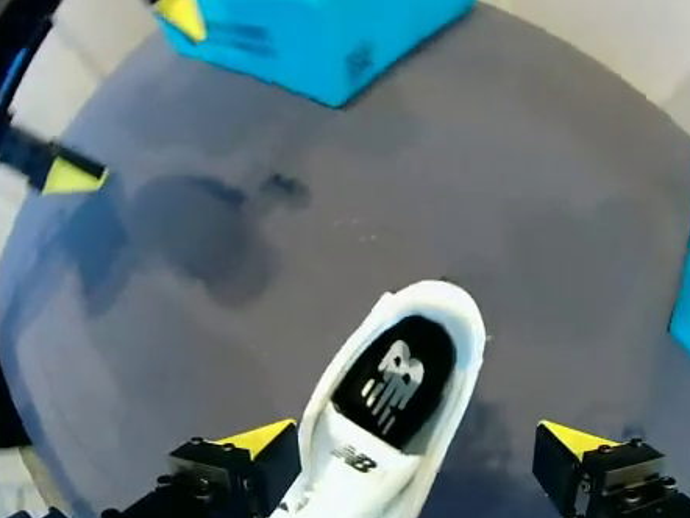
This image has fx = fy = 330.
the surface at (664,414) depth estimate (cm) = 17.8
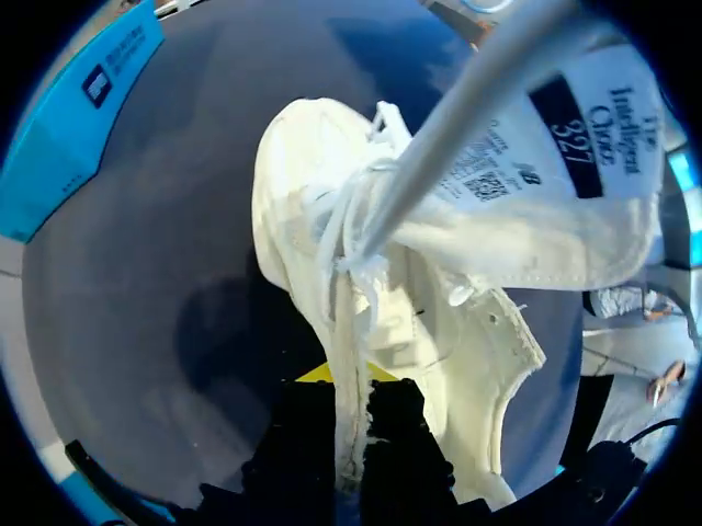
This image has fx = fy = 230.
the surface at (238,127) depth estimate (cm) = 16.5
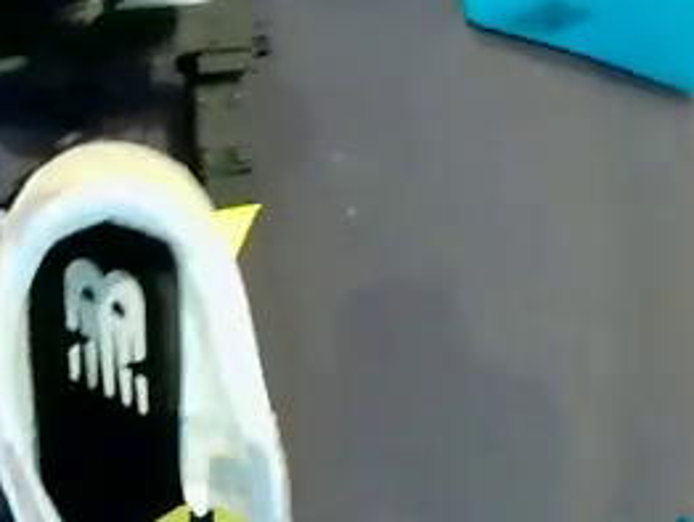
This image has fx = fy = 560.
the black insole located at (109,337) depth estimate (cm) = 18.8
